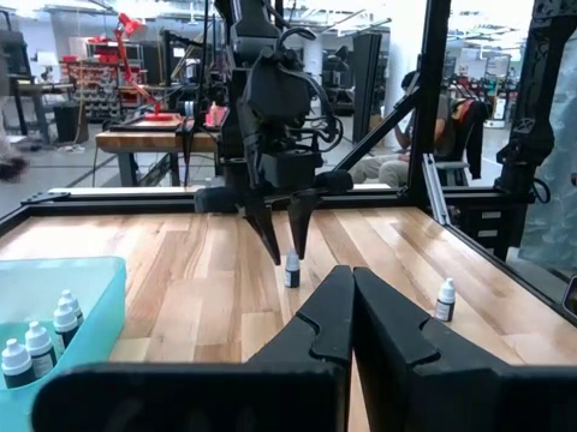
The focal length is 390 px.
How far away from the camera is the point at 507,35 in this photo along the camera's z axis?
365.3cm

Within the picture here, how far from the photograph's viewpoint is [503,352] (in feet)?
1.192

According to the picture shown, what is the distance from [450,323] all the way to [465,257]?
194mm

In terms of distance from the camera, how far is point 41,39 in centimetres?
408.5

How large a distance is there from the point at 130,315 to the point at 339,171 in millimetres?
292

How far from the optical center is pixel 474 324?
0.407 metres

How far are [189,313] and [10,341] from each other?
6.30 inches

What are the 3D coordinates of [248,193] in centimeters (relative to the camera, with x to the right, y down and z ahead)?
(-4.5, -2.5, 44.8)

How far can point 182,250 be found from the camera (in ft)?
1.979

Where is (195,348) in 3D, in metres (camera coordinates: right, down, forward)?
(-0.090, 0.129, 0.385)

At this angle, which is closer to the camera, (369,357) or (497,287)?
(369,357)

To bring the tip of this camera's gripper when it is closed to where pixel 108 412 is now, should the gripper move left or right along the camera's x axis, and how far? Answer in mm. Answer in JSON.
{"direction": "left", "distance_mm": 36}

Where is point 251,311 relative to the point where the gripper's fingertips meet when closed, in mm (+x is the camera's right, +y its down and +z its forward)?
(-60, 88, 336)

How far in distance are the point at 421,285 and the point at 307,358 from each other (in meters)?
0.469

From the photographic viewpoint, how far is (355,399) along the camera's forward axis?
310mm

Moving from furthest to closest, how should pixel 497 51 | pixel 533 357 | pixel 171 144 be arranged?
pixel 497 51
pixel 171 144
pixel 533 357

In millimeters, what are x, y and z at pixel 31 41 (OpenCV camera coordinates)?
(-2542, -1740, 4084)

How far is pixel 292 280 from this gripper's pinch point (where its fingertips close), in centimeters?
39.0

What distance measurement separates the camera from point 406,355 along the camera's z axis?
0.060 metres

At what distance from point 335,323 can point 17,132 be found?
5261mm

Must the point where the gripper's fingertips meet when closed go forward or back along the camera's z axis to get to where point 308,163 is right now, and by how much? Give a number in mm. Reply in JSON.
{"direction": "forward", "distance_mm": 297}

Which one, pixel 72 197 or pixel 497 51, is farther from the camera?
pixel 497 51

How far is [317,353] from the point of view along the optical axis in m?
0.060

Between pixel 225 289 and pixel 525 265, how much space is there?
1941 millimetres

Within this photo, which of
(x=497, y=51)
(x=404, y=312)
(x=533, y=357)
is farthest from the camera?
(x=497, y=51)

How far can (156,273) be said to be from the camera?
53.3 cm
